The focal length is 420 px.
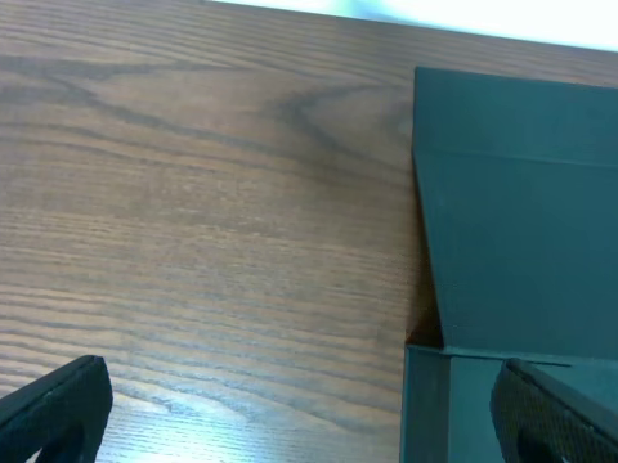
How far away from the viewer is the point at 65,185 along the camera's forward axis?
33.6 cm

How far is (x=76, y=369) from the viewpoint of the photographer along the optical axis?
8.4cm

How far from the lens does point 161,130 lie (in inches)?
13.83

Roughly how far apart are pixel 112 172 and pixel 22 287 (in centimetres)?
11.3

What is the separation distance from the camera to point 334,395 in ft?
1.05

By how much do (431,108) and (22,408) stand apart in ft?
1.21

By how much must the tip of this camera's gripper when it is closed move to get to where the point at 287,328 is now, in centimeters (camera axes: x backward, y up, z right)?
(-23.2, -4.2, -1.3)

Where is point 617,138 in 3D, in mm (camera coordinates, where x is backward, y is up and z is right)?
(-379, 84, 276)

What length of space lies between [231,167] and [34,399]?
0.955 feet

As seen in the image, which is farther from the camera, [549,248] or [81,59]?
[81,59]

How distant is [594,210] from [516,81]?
13.4 centimetres

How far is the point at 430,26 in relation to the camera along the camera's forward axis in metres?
0.39

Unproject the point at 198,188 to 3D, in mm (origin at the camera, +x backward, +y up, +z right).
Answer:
(-344, 36, -91)

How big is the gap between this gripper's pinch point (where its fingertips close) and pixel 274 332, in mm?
236

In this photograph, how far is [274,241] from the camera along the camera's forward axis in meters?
0.34

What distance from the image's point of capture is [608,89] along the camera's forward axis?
0.39 metres

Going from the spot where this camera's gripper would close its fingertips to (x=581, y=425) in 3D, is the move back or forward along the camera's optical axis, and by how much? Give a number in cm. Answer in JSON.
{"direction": "back", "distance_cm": 2.7}

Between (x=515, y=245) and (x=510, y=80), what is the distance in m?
0.17

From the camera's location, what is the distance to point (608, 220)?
333 millimetres

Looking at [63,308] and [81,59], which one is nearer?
[63,308]

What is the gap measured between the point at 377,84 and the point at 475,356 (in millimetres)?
242

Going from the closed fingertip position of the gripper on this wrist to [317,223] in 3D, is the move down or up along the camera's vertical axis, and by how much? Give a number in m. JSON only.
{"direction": "up", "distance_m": 0.041}

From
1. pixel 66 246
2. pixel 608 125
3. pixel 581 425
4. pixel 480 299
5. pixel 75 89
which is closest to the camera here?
pixel 581 425

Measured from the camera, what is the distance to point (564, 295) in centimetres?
28.5

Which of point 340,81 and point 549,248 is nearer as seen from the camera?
point 549,248

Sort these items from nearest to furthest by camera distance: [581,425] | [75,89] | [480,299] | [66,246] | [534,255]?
1. [581,425]
2. [480,299]
3. [534,255]
4. [66,246]
5. [75,89]

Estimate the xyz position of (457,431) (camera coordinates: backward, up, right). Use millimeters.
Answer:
(-321, -153, 113)
